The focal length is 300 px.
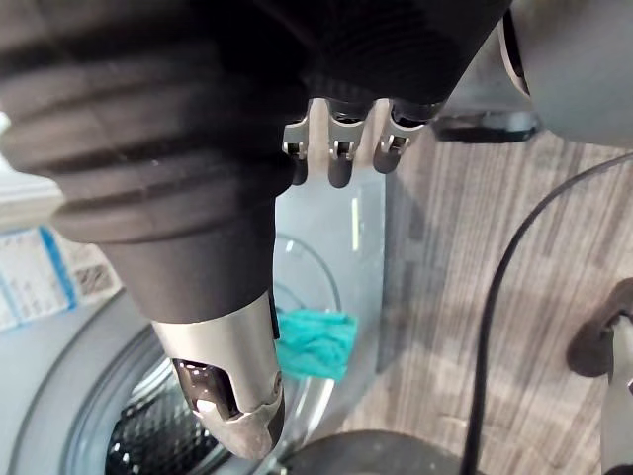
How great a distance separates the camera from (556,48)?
0.148 meters

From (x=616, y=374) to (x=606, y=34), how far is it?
45.9cm

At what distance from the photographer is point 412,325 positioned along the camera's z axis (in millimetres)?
663

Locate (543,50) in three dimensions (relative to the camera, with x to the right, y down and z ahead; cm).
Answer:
(12.3, -10.3, 15.5)

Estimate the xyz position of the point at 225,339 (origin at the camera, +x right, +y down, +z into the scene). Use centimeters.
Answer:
(-1.8, 2.0, 6.6)

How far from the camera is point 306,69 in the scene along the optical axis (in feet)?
0.212

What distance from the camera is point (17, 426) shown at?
214 millimetres

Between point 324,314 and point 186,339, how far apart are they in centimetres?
42.7

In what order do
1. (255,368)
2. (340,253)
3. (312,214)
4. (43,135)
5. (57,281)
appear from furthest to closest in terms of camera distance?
(340,253)
(312,214)
(57,281)
(255,368)
(43,135)

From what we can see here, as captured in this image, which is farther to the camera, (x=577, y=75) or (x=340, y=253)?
(x=340, y=253)

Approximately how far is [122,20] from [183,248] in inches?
1.36

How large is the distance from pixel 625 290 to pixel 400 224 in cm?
35.1

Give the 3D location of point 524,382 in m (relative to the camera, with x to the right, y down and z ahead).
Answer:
(0.407, 0.252, 0.561)

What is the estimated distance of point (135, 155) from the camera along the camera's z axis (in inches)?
1.90

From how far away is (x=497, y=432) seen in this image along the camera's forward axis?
0.619 meters

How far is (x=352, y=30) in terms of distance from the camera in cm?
6.8

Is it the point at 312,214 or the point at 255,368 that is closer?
the point at 255,368

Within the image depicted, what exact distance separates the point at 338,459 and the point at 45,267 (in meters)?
0.469

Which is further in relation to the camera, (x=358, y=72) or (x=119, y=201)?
(x=358, y=72)

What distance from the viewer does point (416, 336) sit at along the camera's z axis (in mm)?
667

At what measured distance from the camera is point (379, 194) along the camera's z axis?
2.012 ft

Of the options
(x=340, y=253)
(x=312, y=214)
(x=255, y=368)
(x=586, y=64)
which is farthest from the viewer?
(x=340, y=253)

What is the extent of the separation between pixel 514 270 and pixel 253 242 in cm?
58.7
